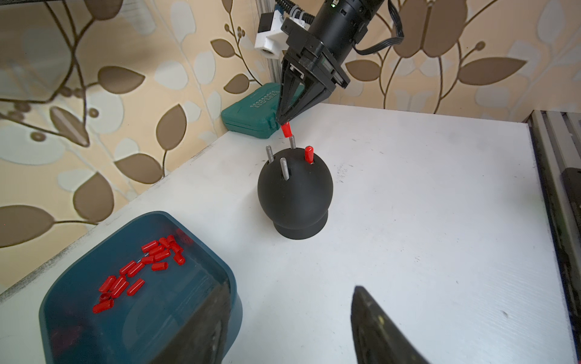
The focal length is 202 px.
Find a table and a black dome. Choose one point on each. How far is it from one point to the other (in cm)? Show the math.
Table: pixel (424, 220), depth ≈ 31.0 cm
Black dome: pixel (295, 195), depth ≈ 26.4 cm
Difference across the image ≈ 20.3 cm
Depth difference = 31.0 - 26.4 = 4.6 cm
Total distance = sqrt(difference across the image^2 + depth difference^2) = sqrt(20.3^2 + 4.6^2) = 20.8 cm
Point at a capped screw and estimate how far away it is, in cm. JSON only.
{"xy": [309, 154], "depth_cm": 27.4}
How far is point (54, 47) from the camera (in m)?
0.345
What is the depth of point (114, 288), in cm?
30.5
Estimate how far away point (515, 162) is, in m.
0.358
